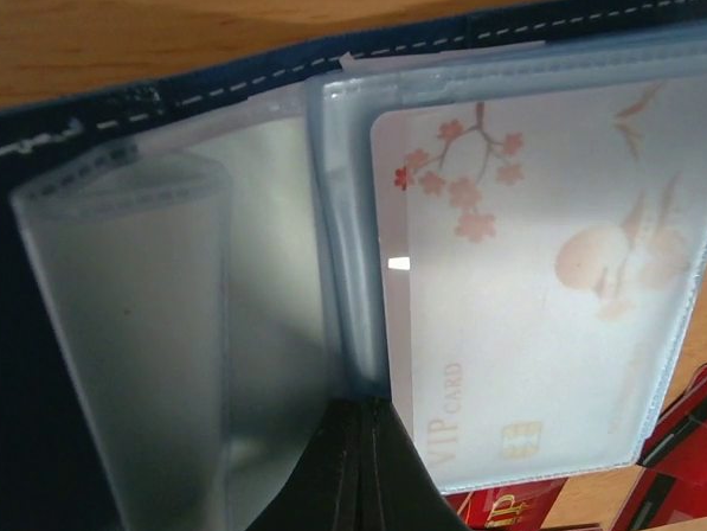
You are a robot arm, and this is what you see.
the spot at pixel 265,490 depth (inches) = 4
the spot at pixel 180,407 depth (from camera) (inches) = 3
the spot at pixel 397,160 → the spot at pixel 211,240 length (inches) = 1
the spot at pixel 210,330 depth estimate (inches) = 3
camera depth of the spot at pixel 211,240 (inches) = 3
